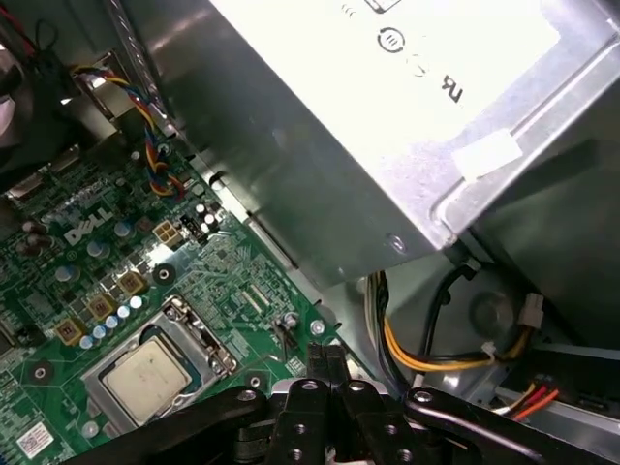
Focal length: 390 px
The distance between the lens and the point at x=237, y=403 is 97 millimeters.
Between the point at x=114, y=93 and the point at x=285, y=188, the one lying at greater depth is the point at x=114, y=93.
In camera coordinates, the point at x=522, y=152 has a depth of 84 millimeters.
